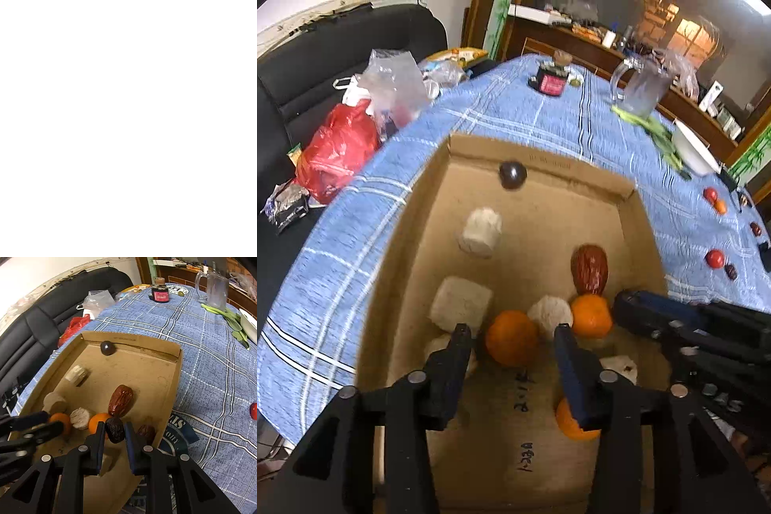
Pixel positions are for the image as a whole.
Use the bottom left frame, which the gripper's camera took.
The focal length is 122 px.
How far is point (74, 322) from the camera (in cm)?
57.2
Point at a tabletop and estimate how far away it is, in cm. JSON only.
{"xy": [204, 376], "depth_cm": 16.0}
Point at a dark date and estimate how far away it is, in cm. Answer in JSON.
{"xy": [115, 430], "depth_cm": 11.1}
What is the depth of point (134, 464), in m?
0.067
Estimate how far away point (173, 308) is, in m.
0.257
